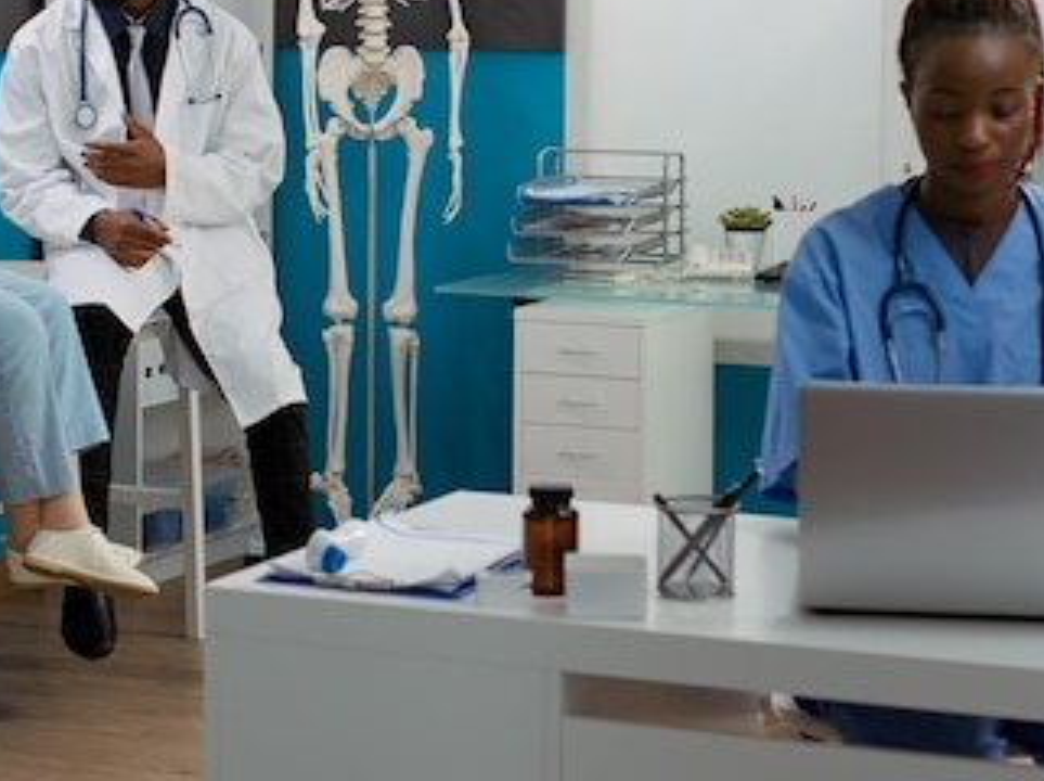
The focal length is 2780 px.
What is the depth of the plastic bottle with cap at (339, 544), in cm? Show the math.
Edge pixels: (305, 549), (361, 549)
True span ≈ 5.8 cm
Span in the image = 361 - 305 = 56 px
Distance = focal length * true span / span in the image = 2780 * 5.8 / 56 = 287.9 cm
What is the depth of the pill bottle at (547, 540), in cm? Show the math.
Edge pixels: (550, 483), (550, 597)
True span ≈ 11.3 cm
Span in the image = 597 - 483 = 114 px
Distance = focal length * true span / span in the image = 2780 * 11.3 / 114 = 275.6 cm
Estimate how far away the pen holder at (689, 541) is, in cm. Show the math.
Edge pixels: (695, 494), (694, 601)
True span ≈ 10.6 cm
Span in the image = sqrt((695 - 694)^2 + (601 - 494)^2) = 107 px
Distance = focal length * true span / span in the image = 2780 * 10.6 / 107 = 275.4 cm
